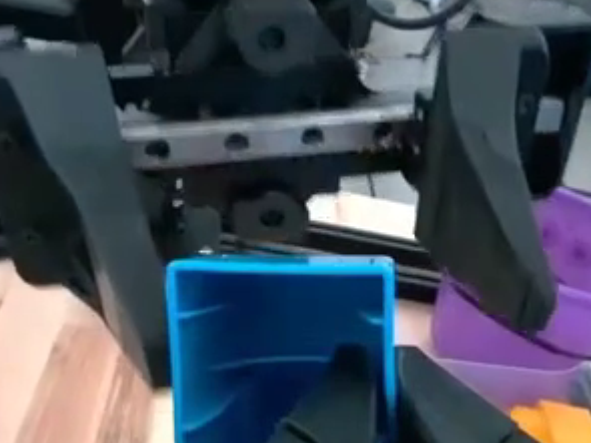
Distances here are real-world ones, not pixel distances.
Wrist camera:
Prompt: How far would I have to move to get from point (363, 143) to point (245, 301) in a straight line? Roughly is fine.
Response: 8 cm

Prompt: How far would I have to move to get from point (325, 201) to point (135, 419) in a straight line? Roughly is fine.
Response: 33 cm

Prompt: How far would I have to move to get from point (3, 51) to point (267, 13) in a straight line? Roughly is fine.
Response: 6 cm

